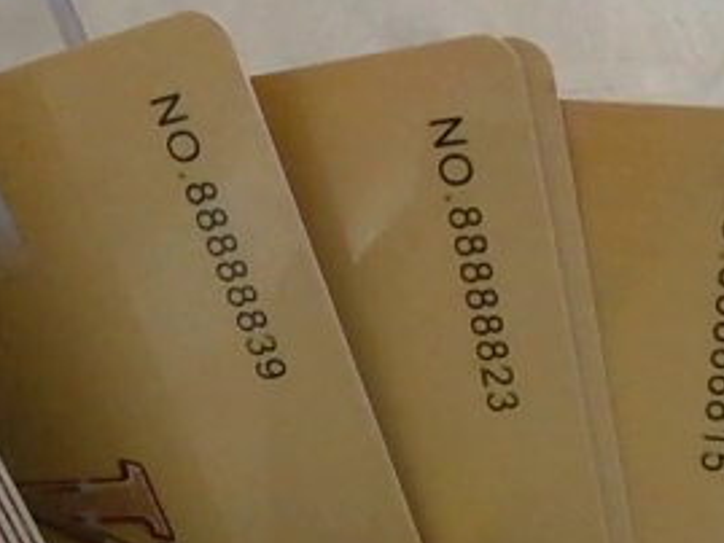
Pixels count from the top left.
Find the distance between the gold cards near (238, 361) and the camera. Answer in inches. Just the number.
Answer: 3.4
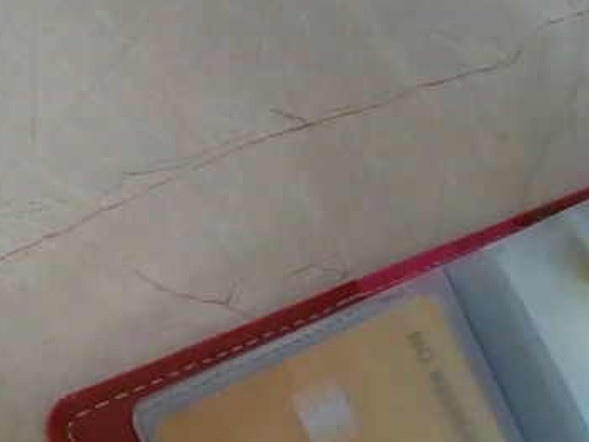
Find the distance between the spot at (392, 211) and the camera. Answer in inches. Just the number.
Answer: 5.2
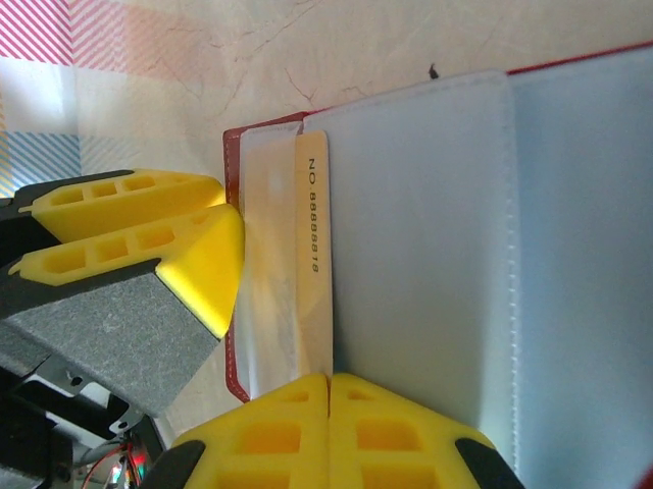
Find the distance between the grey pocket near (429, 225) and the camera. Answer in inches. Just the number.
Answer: 2.9
